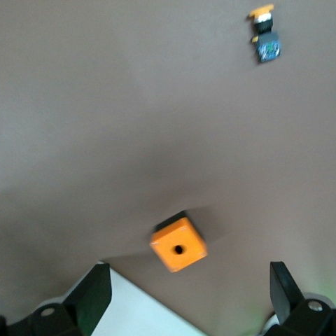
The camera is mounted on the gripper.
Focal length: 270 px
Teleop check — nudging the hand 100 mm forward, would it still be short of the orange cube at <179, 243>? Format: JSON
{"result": true}

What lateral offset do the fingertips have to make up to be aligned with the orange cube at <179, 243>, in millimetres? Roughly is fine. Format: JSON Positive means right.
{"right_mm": -38}

